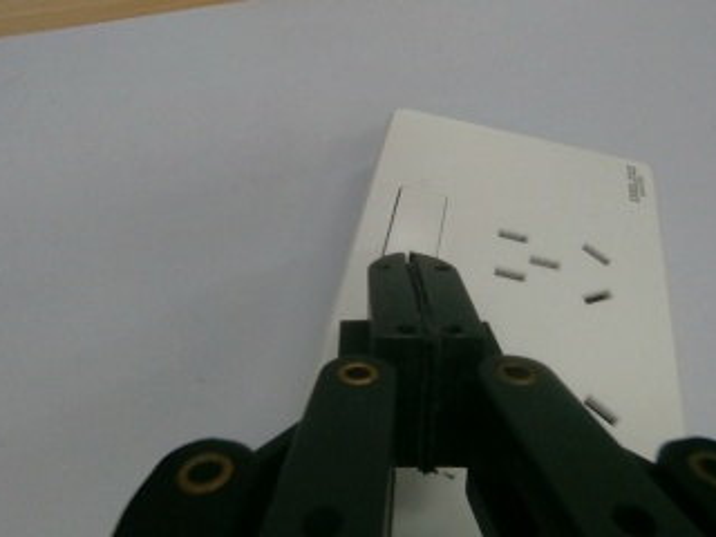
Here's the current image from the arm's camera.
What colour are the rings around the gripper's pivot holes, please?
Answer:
Gold or brass
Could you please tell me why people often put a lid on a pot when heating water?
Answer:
A lid keeps the heat in, so the water boils faster.
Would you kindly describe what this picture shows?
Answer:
A dark robotic gripper with its jaws closed is positioned over a flat, pale, slotted panel lying on a plain light surface.
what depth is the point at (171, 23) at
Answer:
8.4 in or so.
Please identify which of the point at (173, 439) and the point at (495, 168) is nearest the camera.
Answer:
It's the point at (173, 439).
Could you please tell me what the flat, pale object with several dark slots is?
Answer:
An electrical socket panel with a switch
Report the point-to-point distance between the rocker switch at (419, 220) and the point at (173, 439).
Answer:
About 3.4 in.
